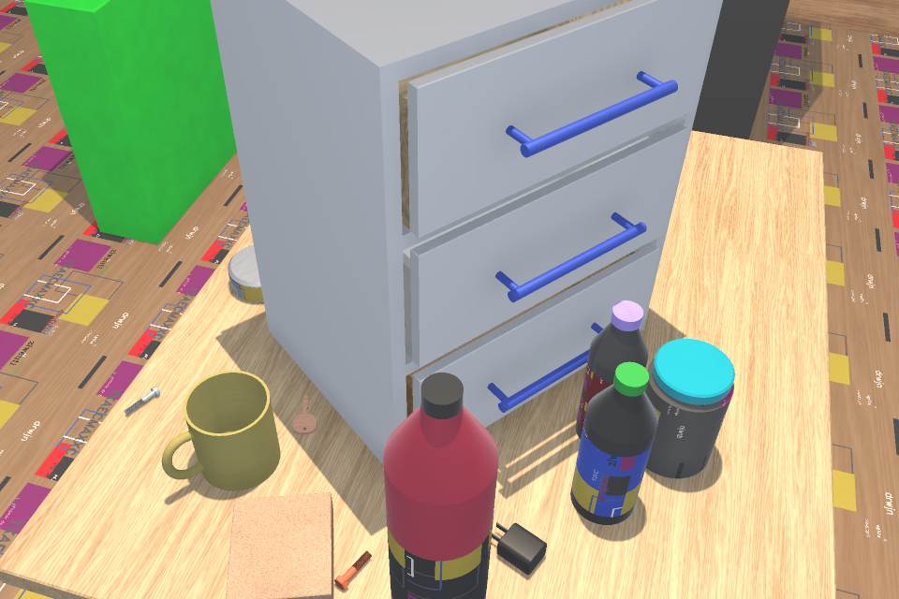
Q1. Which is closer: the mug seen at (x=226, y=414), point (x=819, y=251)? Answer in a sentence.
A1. Between point (x=819, y=251) and the mug seen at (x=226, y=414), the nearer to the camera turns out to be the mug seen at (x=226, y=414).

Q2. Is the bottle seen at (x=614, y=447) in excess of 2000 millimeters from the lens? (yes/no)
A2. No

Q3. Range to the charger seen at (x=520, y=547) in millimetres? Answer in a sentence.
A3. The distance from the camera to the charger seen at (x=520, y=547) comes out to 843 millimeters.

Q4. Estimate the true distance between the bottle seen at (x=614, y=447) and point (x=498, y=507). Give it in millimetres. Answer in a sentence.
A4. Between the bottle seen at (x=614, y=447) and point (x=498, y=507), the distance is 162 millimeters.

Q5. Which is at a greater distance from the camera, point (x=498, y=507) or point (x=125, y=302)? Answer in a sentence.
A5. From the camera's viewpoint, the farther of point (x=498, y=507) and point (x=125, y=302) is point (x=125, y=302).

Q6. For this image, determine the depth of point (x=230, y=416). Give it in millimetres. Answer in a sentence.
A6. The range from the camera to point (x=230, y=416) is 955 millimeters.

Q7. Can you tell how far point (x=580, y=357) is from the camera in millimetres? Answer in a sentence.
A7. The photo places point (x=580, y=357) at a depth of 937 millimeters.

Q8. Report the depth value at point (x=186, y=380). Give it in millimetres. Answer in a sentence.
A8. Measured from the camera, point (x=186, y=380) is 1023 millimeters away.

